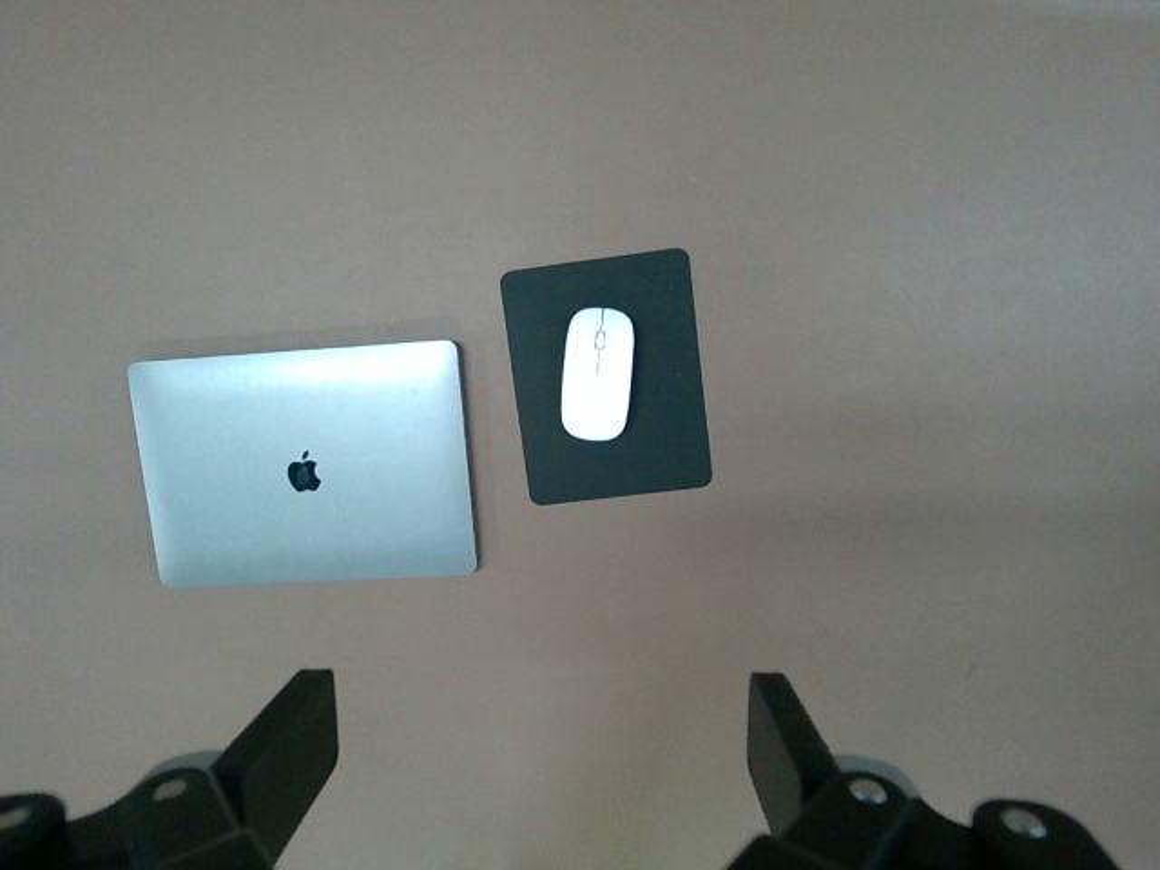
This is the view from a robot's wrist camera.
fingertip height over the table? 467mm
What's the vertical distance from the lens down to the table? 620mm
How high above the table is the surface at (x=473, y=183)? 0mm
